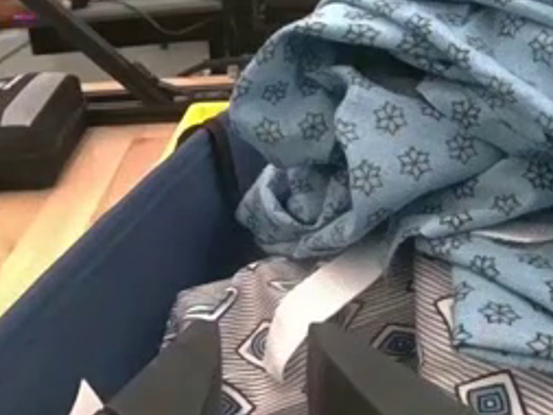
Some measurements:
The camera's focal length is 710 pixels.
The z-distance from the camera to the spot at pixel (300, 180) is 269 millimetres.
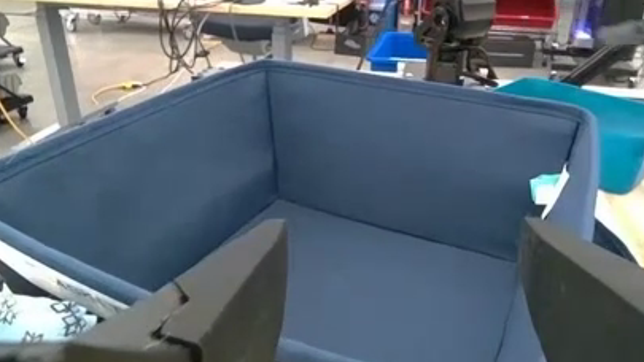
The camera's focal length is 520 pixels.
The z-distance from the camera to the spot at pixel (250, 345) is 82 millimetres.
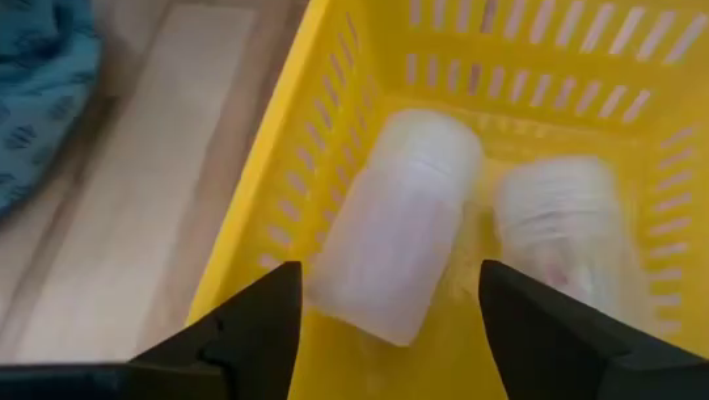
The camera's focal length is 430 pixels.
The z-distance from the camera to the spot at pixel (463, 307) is 131 millimetres.
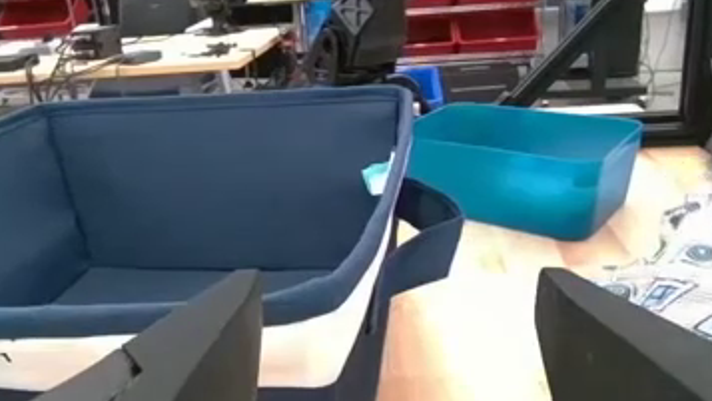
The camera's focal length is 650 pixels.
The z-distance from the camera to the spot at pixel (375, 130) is 407 millimetres.
